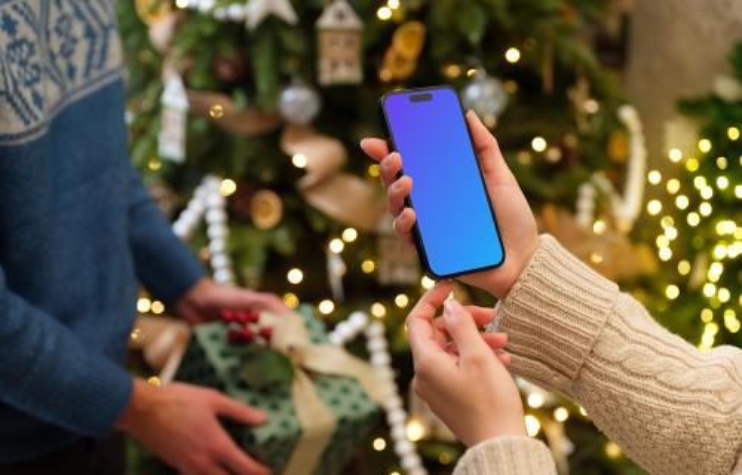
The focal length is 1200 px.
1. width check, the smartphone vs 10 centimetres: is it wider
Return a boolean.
false
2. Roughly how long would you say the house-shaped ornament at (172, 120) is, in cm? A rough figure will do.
11 centimetres
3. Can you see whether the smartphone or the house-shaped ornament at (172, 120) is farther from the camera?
the house-shaped ornament
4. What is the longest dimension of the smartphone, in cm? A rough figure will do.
15 centimetres
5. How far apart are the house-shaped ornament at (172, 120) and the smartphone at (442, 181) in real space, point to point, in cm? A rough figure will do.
67 centimetres
